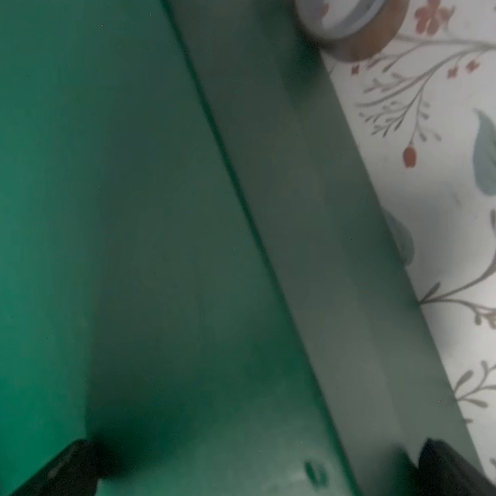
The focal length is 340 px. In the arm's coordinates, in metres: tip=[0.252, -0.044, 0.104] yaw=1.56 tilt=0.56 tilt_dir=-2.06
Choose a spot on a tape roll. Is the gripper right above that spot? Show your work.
Tape roll: pixel (350, 9)
Going straight down, the gripper lands at: (264, 461)
Error right in the image ≈ -0.009 m, after correcting for the viewing angle (in raw pixels, the point is right of the landing spot)
Error up in the image ≈ 0.142 m
Image right, in the arm's axes = (cos(yaw), sin(yaw)) = (cos(1.56), sin(1.56)) = (0.011, 1.000)
Image up, in the arm's axes = (-sin(yaw), cos(yaw)) = (-1.000, 0.011)
Move = error right × image right + error up × image up = -0.009 × (0.011, 1.000) + 0.142 × (-1.000, 0.011) = (-0.142, -0.007) m
New position = tip + move = (0.252, -0.044) + (-0.142, -0.007) = (0.110, -0.051) m
Distance to move = √((-0.142)² + (-0.007)²) = 0.142 m
Lined up (within 0.02 m)? 0.142 ≥ 0.02, so no
